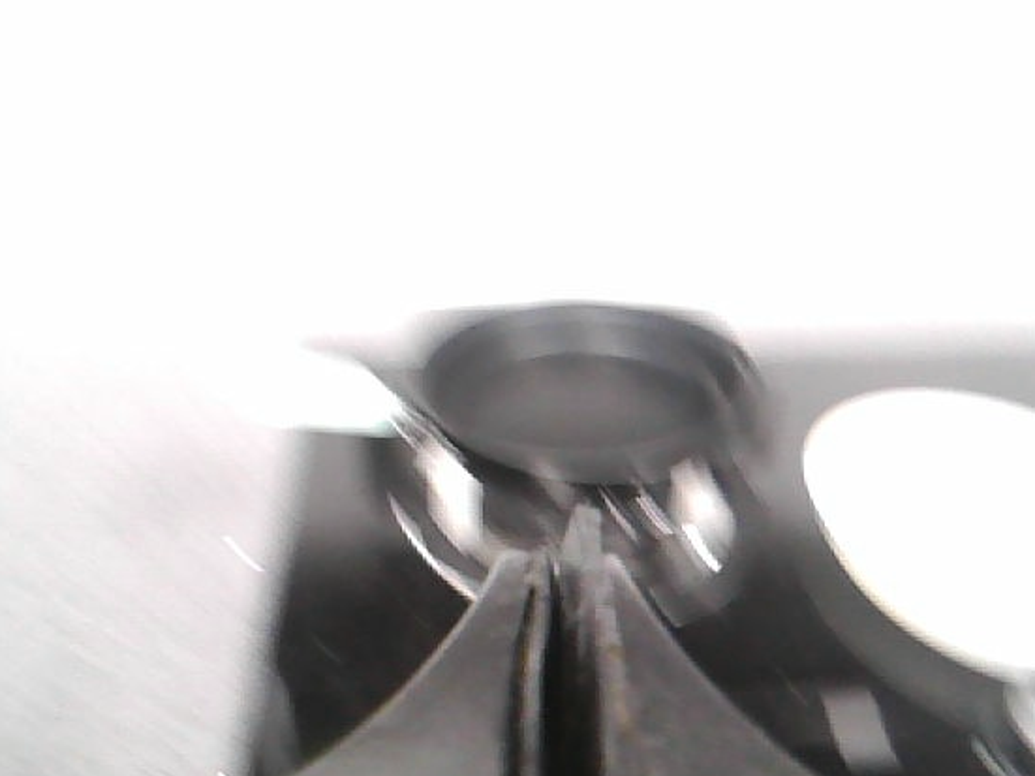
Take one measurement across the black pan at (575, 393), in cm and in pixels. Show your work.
True size ≈ 14.9 cm
Opposite edges: (423, 381), (753, 406)
Size in pixels = √((753 - 423)² + (406 - 381)²) = 331 px
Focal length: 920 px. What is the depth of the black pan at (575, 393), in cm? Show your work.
Depth = focal length × true size / size in pixels = 920 × 14.9 / 331 = 41.4 cm
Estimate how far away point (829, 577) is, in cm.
44.6
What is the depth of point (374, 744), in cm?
7.3
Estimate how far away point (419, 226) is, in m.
0.68
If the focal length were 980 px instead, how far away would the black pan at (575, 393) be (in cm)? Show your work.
Depth = focal length × true size / size in pixels = 980 × 14.9 / 331 = 44.1 cm
